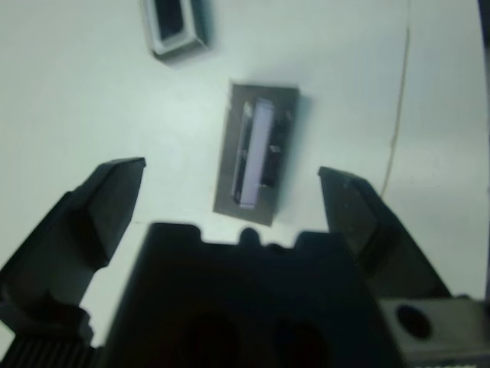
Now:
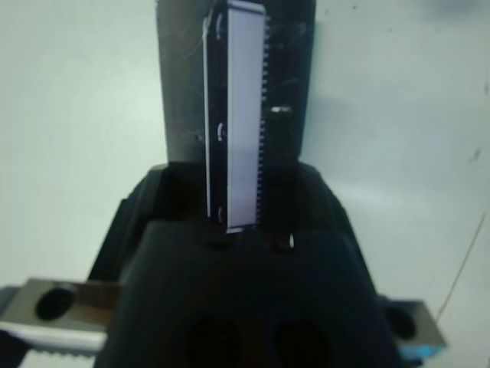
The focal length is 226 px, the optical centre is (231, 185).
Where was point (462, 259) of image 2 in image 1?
[400, 74]
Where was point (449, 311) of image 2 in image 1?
[407, 138]
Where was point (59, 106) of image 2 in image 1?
[50, 80]
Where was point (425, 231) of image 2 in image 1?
[345, 60]
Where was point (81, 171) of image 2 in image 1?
[73, 121]
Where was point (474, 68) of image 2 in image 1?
out of view
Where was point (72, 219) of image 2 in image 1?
[77, 160]
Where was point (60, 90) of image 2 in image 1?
[48, 68]
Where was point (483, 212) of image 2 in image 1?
[406, 15]
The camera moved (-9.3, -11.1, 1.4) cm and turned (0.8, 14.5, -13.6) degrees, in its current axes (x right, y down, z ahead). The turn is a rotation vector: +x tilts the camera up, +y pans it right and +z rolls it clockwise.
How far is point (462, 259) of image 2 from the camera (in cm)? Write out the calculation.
Same point in image 1: (400, 74)
Lens distortion: too large to triangulate
Estimated depth ≈ 17.6 cm
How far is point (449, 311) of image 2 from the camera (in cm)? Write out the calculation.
Same point in image 1: (407, 138)
Lens distortion: too large to triangulate
Estimated depth ≈ 18.1 cm
